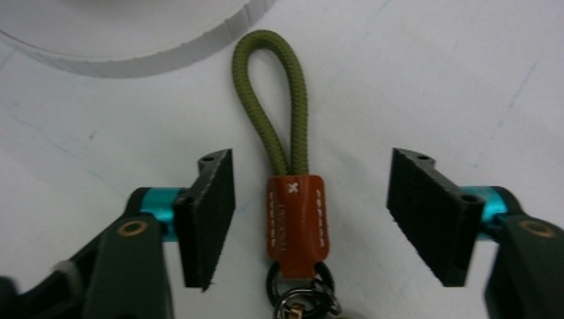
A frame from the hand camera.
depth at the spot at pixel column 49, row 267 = 12 centimetres
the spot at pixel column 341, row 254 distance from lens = 12 centimetres
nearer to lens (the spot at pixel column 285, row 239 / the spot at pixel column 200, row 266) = the spot at pixel column 200, row 266
